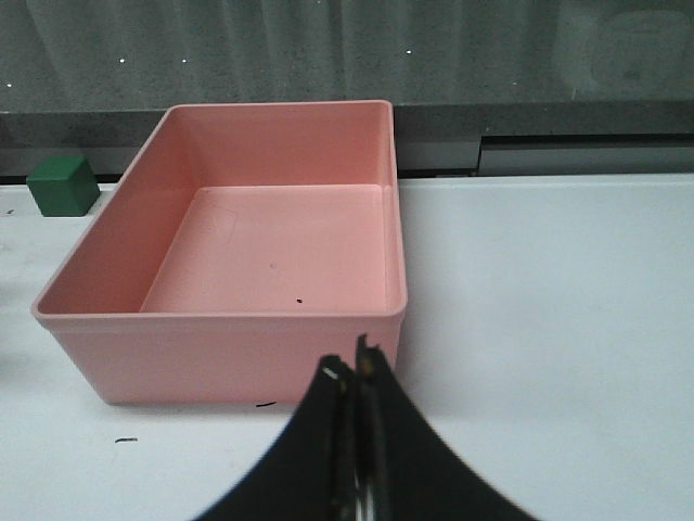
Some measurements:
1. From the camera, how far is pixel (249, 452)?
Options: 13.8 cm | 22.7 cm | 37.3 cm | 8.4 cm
37.3 cm
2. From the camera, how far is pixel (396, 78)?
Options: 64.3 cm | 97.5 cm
64.3 cm
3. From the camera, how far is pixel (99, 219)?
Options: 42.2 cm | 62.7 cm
42.2 cm
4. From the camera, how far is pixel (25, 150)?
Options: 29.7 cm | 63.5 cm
63.5 cm
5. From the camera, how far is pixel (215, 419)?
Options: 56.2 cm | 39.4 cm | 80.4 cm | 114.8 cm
39.4 cm
